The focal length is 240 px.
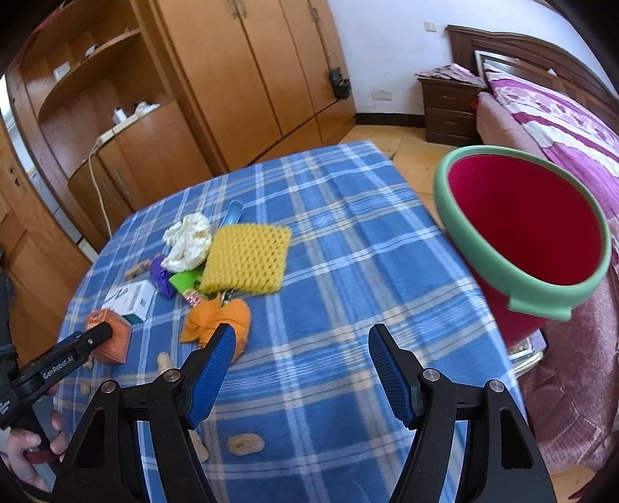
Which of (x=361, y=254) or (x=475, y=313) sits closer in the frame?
(x=475, y=313)

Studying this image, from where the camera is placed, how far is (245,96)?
0.81 metres

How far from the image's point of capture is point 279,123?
104.4 cm

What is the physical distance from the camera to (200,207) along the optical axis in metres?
0.36

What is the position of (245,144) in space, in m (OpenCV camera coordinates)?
(-0.250, -0.509, 0.900)

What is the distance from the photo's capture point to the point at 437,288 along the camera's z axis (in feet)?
0.54

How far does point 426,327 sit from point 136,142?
912mm

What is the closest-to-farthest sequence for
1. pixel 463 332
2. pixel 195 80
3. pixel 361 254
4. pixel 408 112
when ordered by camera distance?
pixel 463 332 < pixel 361 254 < pixel 195 80 < pixel 408 112

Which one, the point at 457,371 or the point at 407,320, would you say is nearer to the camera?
the point at 457,371

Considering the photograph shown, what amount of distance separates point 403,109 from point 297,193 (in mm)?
2008

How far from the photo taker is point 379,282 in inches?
7.33

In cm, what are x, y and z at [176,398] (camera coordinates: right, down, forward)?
(-4.3, 4.5, 6.3)

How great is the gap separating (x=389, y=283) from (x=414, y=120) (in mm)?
2115

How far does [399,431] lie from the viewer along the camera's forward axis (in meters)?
0.11

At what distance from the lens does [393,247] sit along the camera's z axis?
0.20 metres

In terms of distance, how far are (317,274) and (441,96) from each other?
173.7cm

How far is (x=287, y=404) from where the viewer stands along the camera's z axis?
14.1 cm

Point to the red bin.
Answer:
(522,231)
